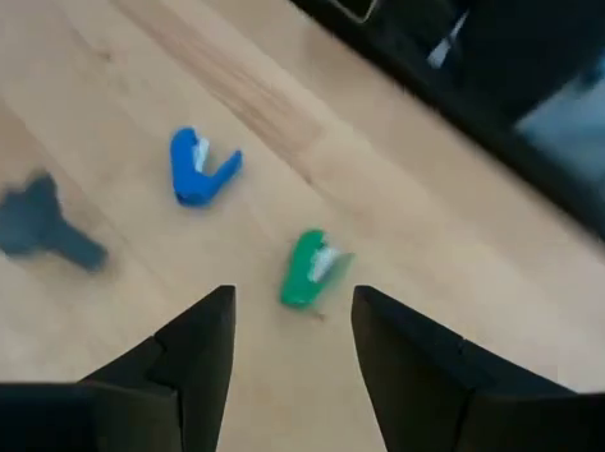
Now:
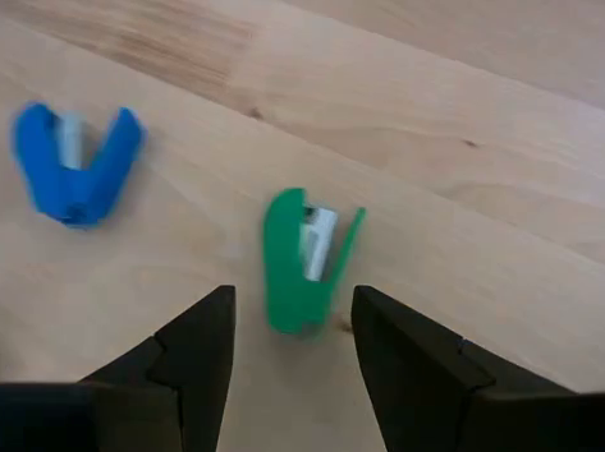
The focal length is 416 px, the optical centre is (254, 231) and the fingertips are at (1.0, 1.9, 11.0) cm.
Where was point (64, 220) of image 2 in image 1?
[183, 200]
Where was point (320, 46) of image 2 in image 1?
[357, 155]
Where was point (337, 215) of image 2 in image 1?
[339, 252]
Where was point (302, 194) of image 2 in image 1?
[322, 235]
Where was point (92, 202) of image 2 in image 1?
[205, 196]
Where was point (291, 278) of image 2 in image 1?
[300, 277]
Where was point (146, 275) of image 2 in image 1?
[217, 249]
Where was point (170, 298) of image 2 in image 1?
[227, 267]
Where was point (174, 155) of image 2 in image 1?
[254, 187]
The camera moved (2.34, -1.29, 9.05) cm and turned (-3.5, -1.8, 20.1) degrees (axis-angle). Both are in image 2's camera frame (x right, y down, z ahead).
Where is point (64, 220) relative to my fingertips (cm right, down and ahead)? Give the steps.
In image 1: (183, 200)
Lens distortion: small
With the camera's turn undone = (183, 200) rotated by (3.5, 1.8, -20.1) degrees = (185, 199)
Shift in x = 185 - 64 = 121 px
Pixels from centre = 185 - 254 = -69 px
Depth = (focal length * move right - pixels from centre * move ahead) / shift = (416 * 2.34 - (-69) * 9.05) / 121 = (973.44 - (-624.45)) / 121 = 1597.89 / 121 = 13.2 cm
Right of the camera = (x - centre x) * depth / focal length = (64 - 254) * 13.2 / 416 = -6.0 cm
Down from the camera = (y - centre y) * depth / focal length = (220 - 231) * 13.2 / 416 = -0.3 cm
From the fingertips = (right, down, depth) - fingertips = (-6.0, -0.3, 13.2) - (1.0, 1.9, 11.0) = (-7.0, -2.2, 2.2) cm
If I closed now, would that point be between the fingertips? no
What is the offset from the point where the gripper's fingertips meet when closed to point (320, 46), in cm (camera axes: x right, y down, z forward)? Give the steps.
In image 1: (357, 155)
Lens distortion: small
With the camera's turn undone = (357, 155) rotated by (3.5, 1.8, -20.1) degrees = (335, 94)
Shift in y = 94 - 46 = 48 px
Pixels from centre = 94 - 231 = -137 px
Depth = (focal length * move down - pixels from centre * move ahead) / shift = (416 * (-1.29) - (-137) * 9.05) / 48 = (-536.64 - (-1239.85)) / 48 = 703.21 / 48 = 14.7 cm
Right of the camera = (x - centre x) * depth / focal length = (320 - 254) * 14.7 / 416 = 2.3 cm
Down from the camera = (y - centre y) * depth / focal length = (46 - 231) * 14.7 / 416 = -6.5 cm
From the fingertips = (right, down, depth) - fingertips = (2.3, -6.5, 14.7) - (1.0, 1.9, 11.0) = (1.3, -8.4, 3.7) cm
If I closed now, would that point be between the fingertips? no
